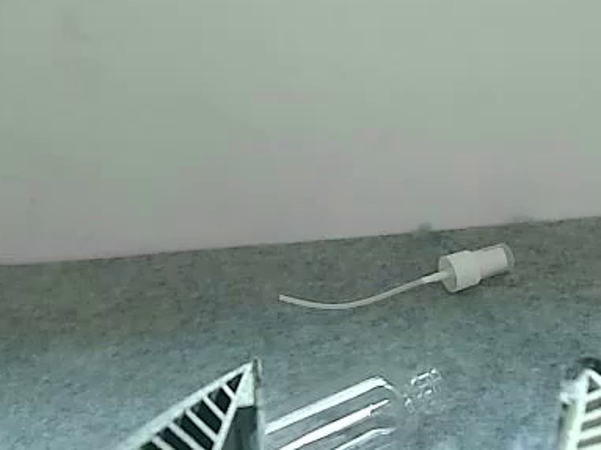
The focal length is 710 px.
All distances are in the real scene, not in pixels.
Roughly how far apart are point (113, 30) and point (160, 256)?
0.542 feet

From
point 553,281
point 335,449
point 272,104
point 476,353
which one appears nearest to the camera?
point 335,449

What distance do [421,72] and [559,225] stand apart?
0.136 meters

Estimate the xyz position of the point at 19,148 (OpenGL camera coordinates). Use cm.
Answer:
(-20.7, 5.6, -52.2)

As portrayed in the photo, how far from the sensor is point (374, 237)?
0.504 meters

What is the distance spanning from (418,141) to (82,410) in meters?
0.269

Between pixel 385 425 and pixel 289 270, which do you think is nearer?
pixel 385 425

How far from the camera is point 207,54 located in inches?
18.37

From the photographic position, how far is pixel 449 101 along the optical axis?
0.457m

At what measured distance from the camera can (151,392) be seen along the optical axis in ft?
1.309

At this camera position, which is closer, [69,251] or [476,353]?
[476,353]

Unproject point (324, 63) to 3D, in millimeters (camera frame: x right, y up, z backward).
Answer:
(15, 102, -458)

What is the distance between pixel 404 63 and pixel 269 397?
0.221m

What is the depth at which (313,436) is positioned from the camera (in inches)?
13.59

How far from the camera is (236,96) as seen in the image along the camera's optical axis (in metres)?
0.477

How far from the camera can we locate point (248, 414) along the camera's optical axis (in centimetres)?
11.8

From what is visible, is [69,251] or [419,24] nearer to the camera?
[419,24]

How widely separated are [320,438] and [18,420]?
182mm

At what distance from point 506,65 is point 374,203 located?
122 mm

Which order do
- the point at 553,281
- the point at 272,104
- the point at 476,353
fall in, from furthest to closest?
the point at 272,104 → the point at 553,281 → the point at 476,353

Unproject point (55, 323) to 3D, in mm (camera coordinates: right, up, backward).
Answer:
(-170, -68, -483)

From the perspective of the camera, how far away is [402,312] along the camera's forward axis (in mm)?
421

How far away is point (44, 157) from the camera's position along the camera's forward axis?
523mm
